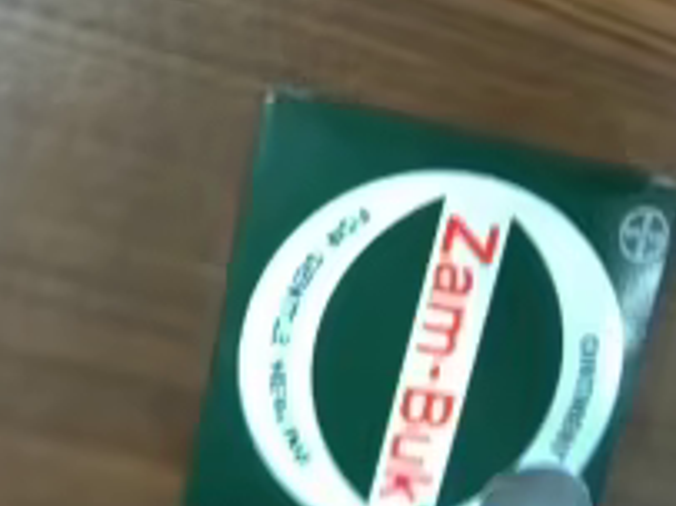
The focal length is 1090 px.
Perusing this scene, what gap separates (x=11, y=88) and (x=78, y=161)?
15mm

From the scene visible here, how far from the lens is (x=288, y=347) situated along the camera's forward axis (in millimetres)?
153

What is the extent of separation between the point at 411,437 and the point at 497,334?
0.77 inches

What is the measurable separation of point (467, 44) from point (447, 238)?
0.039 m

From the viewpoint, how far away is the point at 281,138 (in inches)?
5.84

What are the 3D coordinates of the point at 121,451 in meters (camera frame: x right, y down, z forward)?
(-0.036, 0.033, 0.181)

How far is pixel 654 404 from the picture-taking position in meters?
0.185

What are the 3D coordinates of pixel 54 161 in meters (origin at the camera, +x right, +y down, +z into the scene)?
(-0.045, -0.014, 0.172)

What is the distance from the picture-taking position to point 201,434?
15.6 centimetres

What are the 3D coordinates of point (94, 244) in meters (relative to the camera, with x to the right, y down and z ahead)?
(-0.039, -0.001, 0.175)

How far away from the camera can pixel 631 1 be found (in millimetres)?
173

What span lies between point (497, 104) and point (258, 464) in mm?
69

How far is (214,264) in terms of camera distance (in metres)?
0.176

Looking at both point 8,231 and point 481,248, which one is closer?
point 481,248

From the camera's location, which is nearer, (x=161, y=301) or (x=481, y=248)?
(x=481, y=248)

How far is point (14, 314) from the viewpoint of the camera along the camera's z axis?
17.6 centimetres

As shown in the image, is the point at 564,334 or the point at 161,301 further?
the point at 161,301

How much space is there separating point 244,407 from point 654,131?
81 mm

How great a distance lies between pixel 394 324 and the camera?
153 mm

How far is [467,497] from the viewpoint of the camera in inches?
6.22

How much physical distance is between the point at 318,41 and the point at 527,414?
0.218 ft
